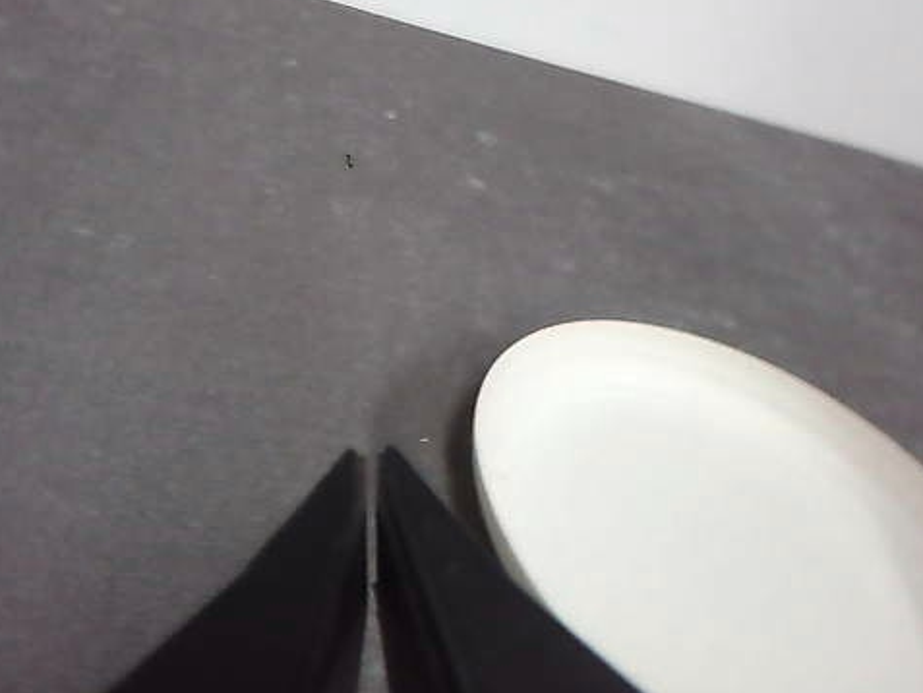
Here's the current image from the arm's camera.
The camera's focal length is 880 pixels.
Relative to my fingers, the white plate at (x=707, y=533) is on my right.
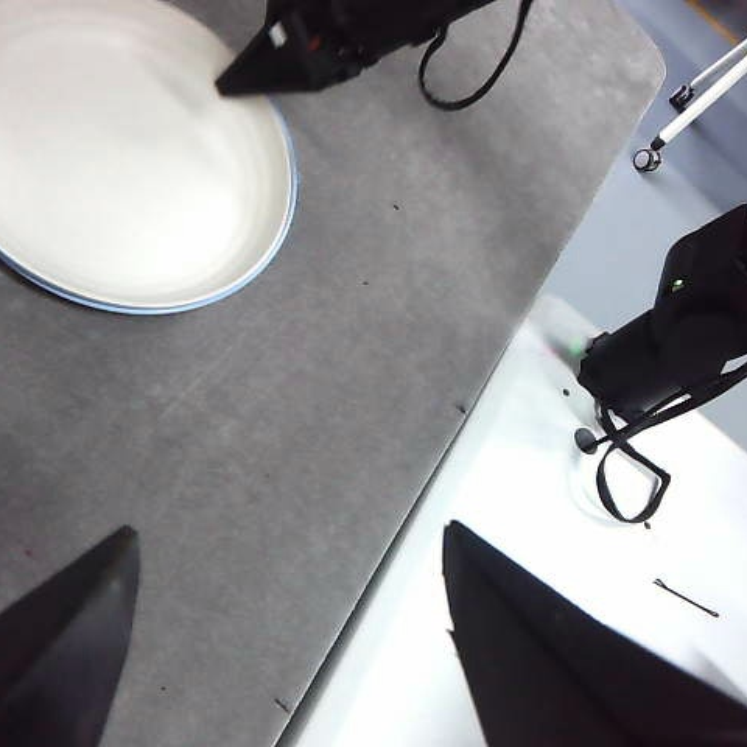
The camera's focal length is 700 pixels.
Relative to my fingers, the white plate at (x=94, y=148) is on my left.
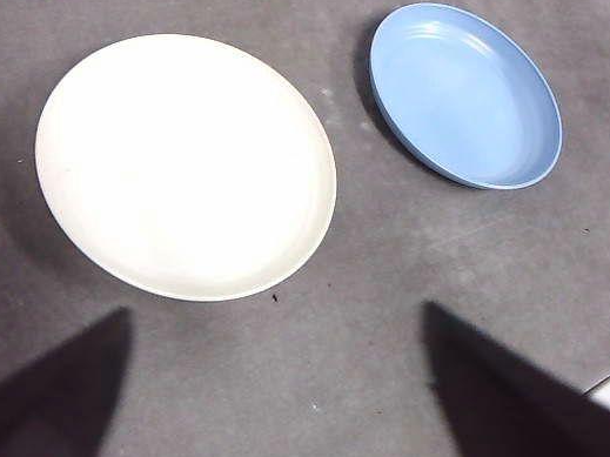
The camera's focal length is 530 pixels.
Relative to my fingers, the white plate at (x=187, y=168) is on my left.
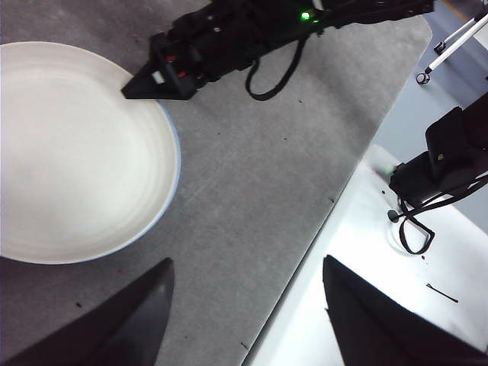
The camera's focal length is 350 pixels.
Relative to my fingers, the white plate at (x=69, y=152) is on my left.
